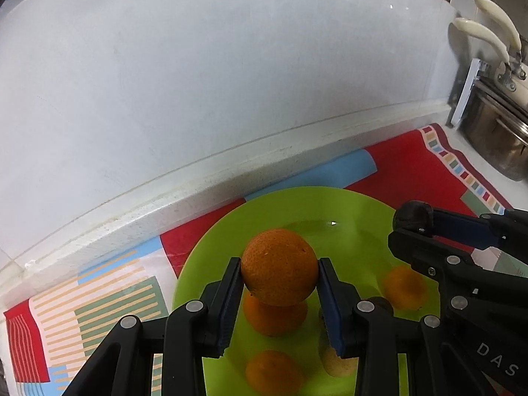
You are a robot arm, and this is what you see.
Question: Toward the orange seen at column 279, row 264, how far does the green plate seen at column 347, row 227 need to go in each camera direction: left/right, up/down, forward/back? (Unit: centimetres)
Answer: 5.9 cm to the left, 0.6 cm down, 9.8 cm back

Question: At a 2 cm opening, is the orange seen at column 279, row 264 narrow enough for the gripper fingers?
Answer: No

